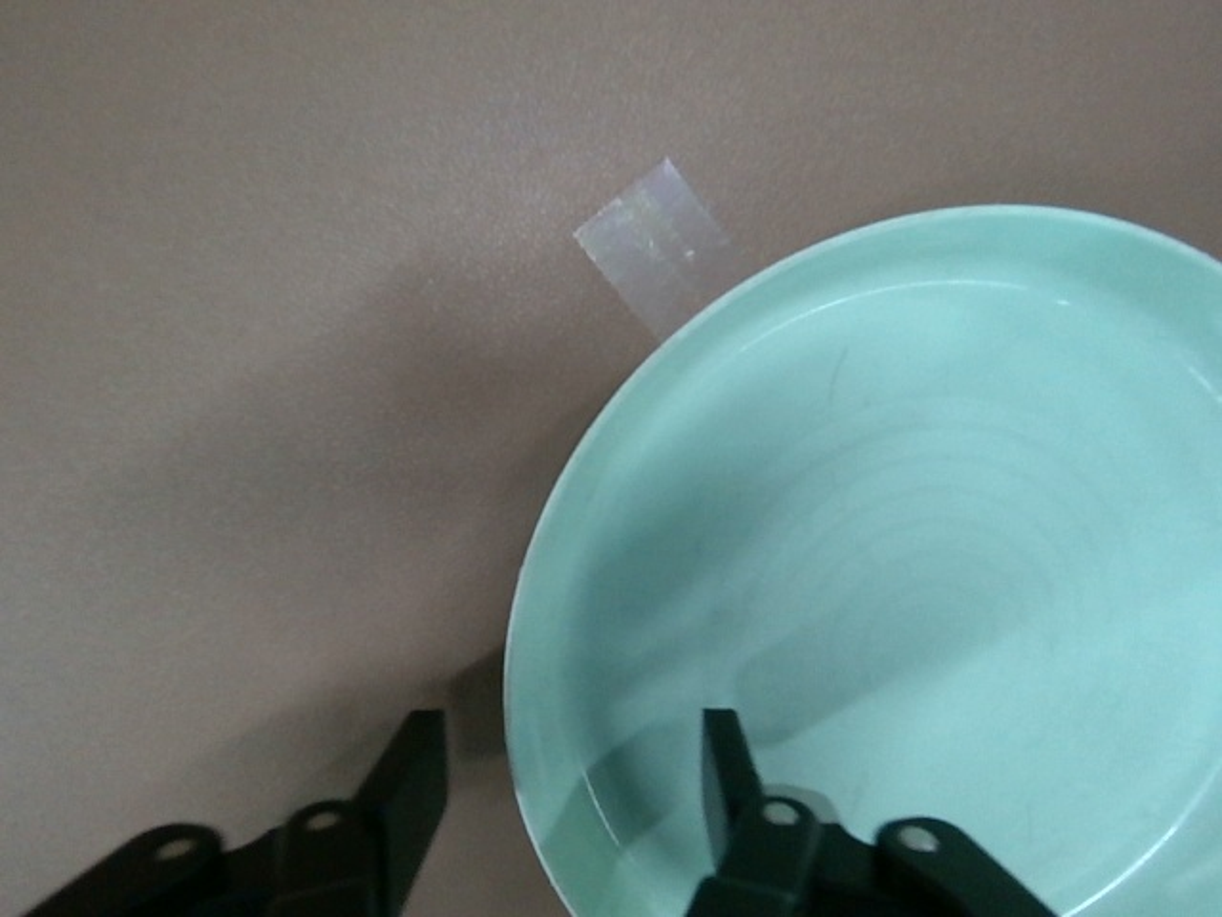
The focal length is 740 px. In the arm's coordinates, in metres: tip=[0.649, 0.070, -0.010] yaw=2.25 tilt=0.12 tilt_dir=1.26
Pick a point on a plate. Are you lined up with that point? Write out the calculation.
Plate: pixel (892, 514)
Going straight down, the gripper lands at: (570, 746)
Gap right in the picture ≈ 0.070 m
Gap up in the picture ≈ 0.050 m
Picture right, in the arm's axes = (cos(yaw), sin(yaw)) = (cos(2.25), sin(2.25)) = (-0.628, 0.778)
Picture up, in the arm's axes = (-sin(yaw), cos(yaw)) = (-0.778, -0.628)
Move = gap right × picture right + gap up × picture up = 0.070 × (-0.628, 0.778) + 0.050 × (-0.778, -0.628) = (-0.083, 0.023) m
Goal = tip + move = (0.649, 0.070) + (-0.083, 0.023) = (0.566, 0.093) m
Distance to move = √((-0.083)² + 0.023²) = 0.086 m
Lined up (within 0.02 m)? 0.086 ≥ 0.02, so no
